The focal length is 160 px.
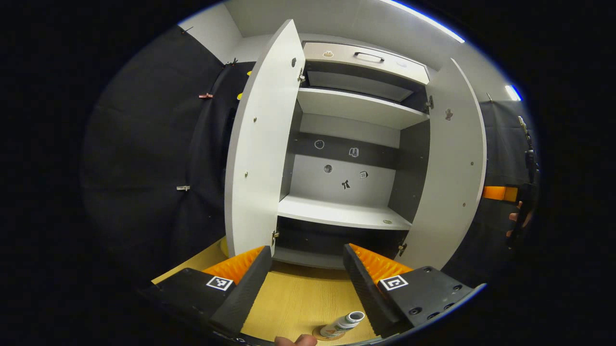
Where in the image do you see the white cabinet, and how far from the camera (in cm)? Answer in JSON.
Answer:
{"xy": [344, 216], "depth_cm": 50.3}

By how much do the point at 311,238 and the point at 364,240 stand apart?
26.9cm

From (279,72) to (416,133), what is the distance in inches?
22.45

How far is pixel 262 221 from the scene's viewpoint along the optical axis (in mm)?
342

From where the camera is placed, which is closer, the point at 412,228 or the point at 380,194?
the point at 412,228

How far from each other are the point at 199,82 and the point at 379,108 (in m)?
1.063

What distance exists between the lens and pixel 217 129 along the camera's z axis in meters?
0.829

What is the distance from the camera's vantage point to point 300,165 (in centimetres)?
72.7

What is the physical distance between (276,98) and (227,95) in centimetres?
83.0

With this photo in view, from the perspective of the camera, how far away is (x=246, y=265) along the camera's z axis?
3.90 inches

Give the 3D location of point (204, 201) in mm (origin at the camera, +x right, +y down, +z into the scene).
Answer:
(-699, 199, 867)

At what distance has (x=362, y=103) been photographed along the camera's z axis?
1.533 ft

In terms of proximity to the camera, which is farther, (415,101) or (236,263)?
(415,101)

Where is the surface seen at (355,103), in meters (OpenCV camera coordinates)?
(0.178, -0.300, 0.484)

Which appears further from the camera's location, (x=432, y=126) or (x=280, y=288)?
(x=280, y=288)

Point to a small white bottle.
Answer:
[342,326]

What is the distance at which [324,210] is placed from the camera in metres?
0.541

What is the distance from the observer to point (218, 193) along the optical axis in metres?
0.902

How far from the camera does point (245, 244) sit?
0.258 metres

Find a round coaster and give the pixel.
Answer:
(321, 334)
